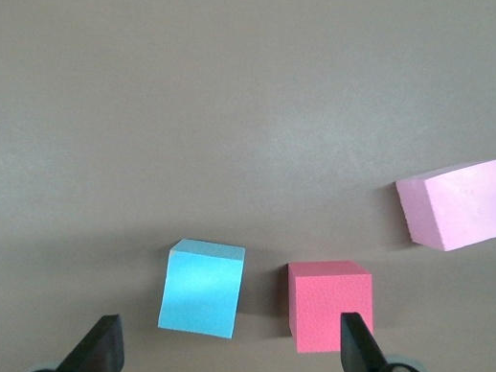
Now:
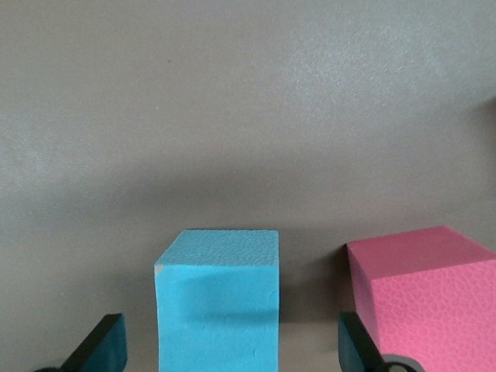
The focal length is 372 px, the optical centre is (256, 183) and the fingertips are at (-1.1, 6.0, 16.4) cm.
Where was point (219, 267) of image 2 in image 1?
[208, 257]
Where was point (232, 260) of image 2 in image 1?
[216, 254]
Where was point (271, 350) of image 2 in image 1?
[230, 315]
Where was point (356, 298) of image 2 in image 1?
[289, 300]
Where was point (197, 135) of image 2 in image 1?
[204, 179]
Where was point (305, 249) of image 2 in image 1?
[261, 264]
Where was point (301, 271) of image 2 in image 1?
[256, 278]
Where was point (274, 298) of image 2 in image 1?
[238, 281]
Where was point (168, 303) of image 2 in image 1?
[173, 274]
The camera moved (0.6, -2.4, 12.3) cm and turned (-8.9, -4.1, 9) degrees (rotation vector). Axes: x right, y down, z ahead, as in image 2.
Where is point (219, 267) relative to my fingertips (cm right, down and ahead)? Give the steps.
In image 1: (208, 257)
Lens distortion: small
With the camera's turn undone = (208, 257) rotated by (8.9, 4.1, -9) degrees = (243, 203)
Disparity in y = 203 − 267 = -64 px
Pixels from centre = 203 − 183 = 20 px
Depth = (focal length × move down − pixels from centre × move ahead) / disparity = (372 × (-2.4) − 20 × 12.3) / (-64) = (-892.8 − 246) / (-64) = -1138.8 / (-64) = 17.8 cm
Right of the camera = (x − centre x) × depth / focal length = (219 − 256) × 17.8 / 372 = -1.8 cm
Down from the camera = (y − centre y) × depth / focal length = (267 − 183) × 17.8 / 372 = 4.0 cm
From the fingertips = (right, down, depth) − fingertips = (-1.8, 4.0, 17.8) − (-1.1, 6.0, 16.4) = (-0.7, -2.0, 1.4) cm
Is that point where the fingertips would close? no
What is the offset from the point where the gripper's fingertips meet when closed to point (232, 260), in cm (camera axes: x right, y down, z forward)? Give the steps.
In image 1: (216, 254)
Lens distortion: small
With the camera's turn undone = (216, 254) rotated by (8.9, 4.1, -9) degrees = (250, 199)
Disparity in y = 199 − 260 = -61 px
Pixels from centre = 199 − 183 = 16 px
Depth = (focal length × move down − pixels from centre × move ahead) / disparity = (372 × (-2.4) − 16 × 12.3) / (-61) = (-892.8 − 196.8) / (-61) = -1089.6 / (-61) = 17.9 cm
Right of the camera = (x − centre x) × depth / focal length = (232 − 256) × 17.9 / 372 = -1.2 cm
Down from the camera = (y − centre y) × depth / focal length = (260 − 183) × 17.9 / 372 = 3.7 cm
From the fingertips = (right, down, depth) − fingertips = (-1.2, 3.7, 17.9) − (-1.1, 6.0, 16.4) = (-0.1, -2.3, 1.5) cm
Is that point where the fingertips would close? no
